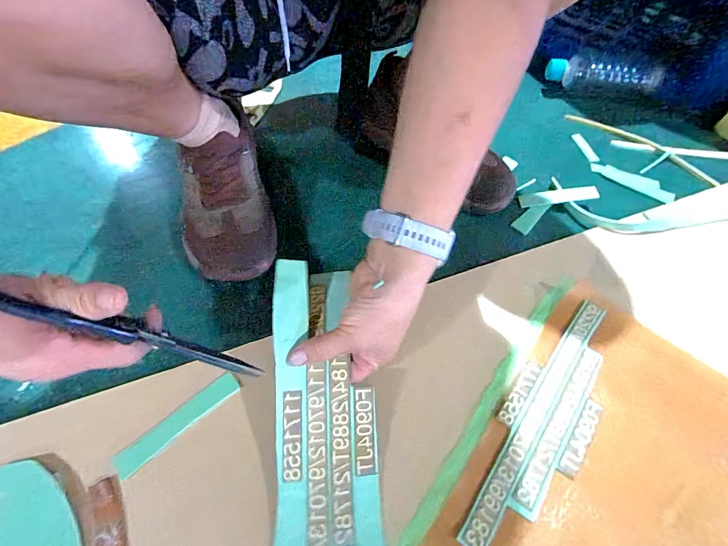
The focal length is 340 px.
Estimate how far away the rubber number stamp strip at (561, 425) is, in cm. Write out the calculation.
Endpoints: (595, 351), (518, 513)
True size: about 15.6 cm
Size in pixels = sqrt((595 - 518)^2 + (513 - 351)^2) = 179 px
Depth = focal length * true size / size in pixels = 340 * 15.6 / 179 = 29.6 cm
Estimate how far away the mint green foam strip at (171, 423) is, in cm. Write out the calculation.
Endpoints: (115, 472), (235, 377)
True size: about 13.3 cm
Size in pixels = sqrt((235 - 115)^2 + (472 - 377)^2) = 153 px
Depth = focal length * true size / size in pixels = 340 * 13.3 / 153 = 29.6 cm
